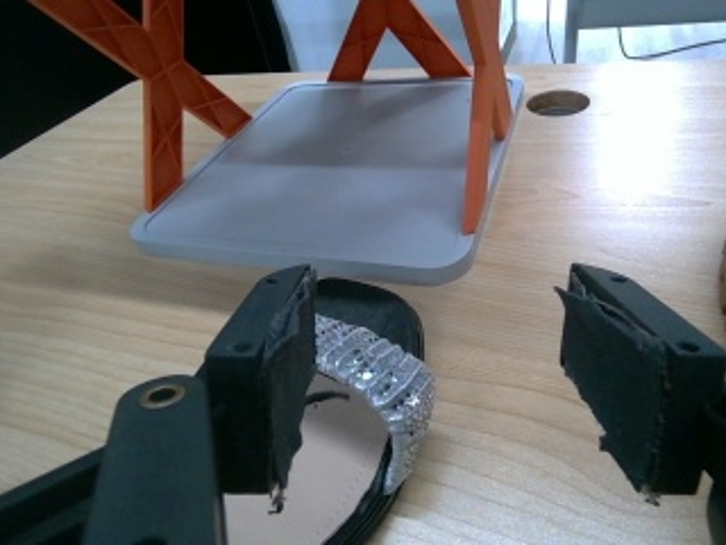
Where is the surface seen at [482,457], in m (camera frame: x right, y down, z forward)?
(0.047, 0.073, 0.191)

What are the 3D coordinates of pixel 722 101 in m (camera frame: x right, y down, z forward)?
(0.267, -0.127, 0.345)

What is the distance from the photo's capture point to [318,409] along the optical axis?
208 millimetres

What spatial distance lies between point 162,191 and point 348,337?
24.6 cm

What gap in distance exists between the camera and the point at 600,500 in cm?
16.9

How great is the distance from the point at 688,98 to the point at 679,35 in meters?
1.864

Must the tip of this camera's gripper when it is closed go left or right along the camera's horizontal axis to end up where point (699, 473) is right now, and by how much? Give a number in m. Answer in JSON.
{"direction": "right", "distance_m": 0.033}

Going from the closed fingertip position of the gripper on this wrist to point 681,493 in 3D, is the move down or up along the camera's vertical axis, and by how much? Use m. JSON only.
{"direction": "down", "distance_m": 0.027}

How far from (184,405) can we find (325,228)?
0.817 ft

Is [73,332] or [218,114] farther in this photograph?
[218,114]

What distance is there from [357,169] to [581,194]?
6.13 inches

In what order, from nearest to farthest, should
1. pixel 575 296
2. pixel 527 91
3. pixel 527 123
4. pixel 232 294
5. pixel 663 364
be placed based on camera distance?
pixel 663 364
pixel 575 296
pixel 232 294
pixel 527 123
pixel 527 91

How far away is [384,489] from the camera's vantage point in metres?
0.176

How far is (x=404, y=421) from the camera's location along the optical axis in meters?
0.167

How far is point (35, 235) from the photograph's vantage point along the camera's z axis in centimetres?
40.2

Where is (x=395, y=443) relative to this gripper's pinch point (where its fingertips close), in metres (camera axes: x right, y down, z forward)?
(-0.005, 0.053, 0.060)

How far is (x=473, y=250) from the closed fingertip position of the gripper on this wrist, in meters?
0.167

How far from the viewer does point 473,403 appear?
0.209m

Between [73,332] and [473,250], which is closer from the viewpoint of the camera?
[473,250]

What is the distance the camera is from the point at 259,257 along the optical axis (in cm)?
30.7

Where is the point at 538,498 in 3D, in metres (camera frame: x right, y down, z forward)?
(0.064, 0.082, 0.175)

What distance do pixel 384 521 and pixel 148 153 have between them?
29.9cm

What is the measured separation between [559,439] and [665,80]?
34.4cm

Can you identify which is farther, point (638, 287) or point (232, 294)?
point (232, 294)

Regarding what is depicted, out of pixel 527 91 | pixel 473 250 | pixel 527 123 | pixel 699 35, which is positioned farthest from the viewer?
pixel 699 35

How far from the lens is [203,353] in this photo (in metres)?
0.266

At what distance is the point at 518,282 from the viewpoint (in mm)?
255
